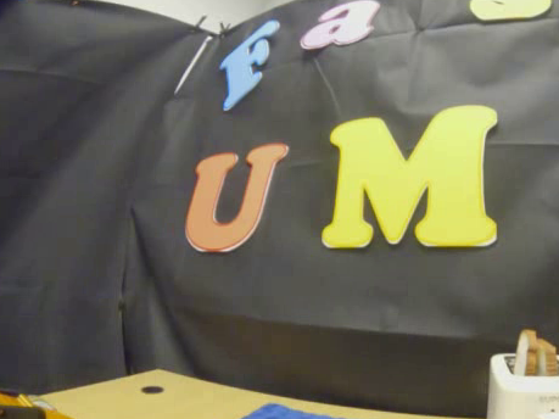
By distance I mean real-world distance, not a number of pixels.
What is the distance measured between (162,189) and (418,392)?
37.95 inches

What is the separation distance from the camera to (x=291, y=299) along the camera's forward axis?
2.588 ft

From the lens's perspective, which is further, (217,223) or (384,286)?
(217,223)

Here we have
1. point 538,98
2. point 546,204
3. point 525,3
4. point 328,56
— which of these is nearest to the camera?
point 546,204

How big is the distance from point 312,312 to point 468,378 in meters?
0.333

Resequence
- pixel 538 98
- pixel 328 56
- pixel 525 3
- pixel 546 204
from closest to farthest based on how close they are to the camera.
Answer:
pixel 546 204 < pixel 538 98 < pixel 525 3 < pixel 328 56

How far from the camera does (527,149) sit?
57.0cm

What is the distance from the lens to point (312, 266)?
78.1 centimetres

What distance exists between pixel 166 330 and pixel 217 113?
69.6cm

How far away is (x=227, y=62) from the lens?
50.15 inches

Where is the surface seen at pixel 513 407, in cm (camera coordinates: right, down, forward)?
(23.4, 24.0, 30.9)

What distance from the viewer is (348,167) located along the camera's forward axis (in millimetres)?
799

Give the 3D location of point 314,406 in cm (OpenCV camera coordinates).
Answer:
(4.1, 43.1, 68.9)

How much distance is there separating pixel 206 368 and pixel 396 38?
1010mm

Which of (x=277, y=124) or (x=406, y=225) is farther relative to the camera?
(x=277, y=124)

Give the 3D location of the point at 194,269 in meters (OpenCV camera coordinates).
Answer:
(-0.230, 0.159, 1.006)

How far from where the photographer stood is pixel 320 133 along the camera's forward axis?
2.896 feet

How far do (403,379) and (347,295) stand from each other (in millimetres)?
206

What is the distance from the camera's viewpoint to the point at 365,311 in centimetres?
67.9

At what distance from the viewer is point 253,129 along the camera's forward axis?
1.034 m

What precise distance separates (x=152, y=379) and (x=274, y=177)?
0.640m

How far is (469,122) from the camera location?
665mm

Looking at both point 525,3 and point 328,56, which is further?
point 328,56
